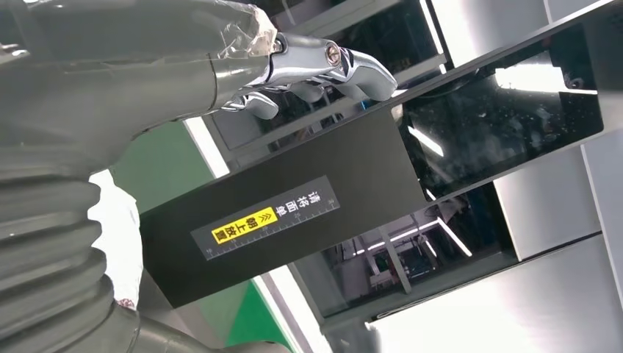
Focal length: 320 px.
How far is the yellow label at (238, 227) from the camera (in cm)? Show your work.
Physical size ≈ 9.3 cm
Edge pixels: (214, 238), (275, 213)
Apparent size = √((275 − 214)² + (238 − 213)²) = 66 px
Depth = focal length × physical size / apparent size = 320 × 9.3 / 66 = 45.1 cm
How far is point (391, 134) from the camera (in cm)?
38.4
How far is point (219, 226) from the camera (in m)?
0.430
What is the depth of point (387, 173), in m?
0.397
